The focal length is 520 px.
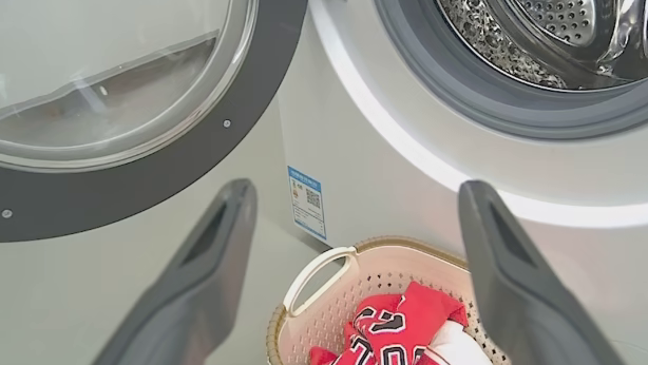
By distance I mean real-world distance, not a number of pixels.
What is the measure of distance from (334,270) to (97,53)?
42.8 cm

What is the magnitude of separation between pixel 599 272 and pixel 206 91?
34.6 cm

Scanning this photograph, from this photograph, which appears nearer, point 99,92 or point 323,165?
point 99,92

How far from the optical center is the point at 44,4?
0.997ft

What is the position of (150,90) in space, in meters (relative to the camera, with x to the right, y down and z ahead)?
(-0.118, -0.062, 0.348)

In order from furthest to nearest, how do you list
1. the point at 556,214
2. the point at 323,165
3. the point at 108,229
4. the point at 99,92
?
the point at 108,229, the point at 323,165, the point at 556,214, the point at 99,92

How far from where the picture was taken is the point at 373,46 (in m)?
0.497

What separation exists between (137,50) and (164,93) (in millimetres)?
35

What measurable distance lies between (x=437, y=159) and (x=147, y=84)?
0.285 m

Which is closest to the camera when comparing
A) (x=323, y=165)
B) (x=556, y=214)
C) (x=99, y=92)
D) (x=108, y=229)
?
(x=99, y=92)

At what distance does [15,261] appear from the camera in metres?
0.746

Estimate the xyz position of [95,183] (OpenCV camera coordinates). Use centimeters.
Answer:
(-18.3, 0.0, 41.7)

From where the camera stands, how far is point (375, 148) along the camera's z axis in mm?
538

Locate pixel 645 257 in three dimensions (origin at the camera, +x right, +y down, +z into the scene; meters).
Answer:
(0.245, 0.058, 0.393)

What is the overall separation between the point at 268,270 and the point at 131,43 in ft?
1.414

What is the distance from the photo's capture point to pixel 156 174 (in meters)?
0.446

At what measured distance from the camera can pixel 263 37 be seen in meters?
0.448

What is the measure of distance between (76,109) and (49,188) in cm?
10.2

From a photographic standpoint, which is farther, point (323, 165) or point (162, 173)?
point (323, 165)

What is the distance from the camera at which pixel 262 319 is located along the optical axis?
0.643m

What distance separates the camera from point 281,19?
0.453 m

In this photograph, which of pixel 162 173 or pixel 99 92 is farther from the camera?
pixel 162 173

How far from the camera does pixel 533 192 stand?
1.482 feet
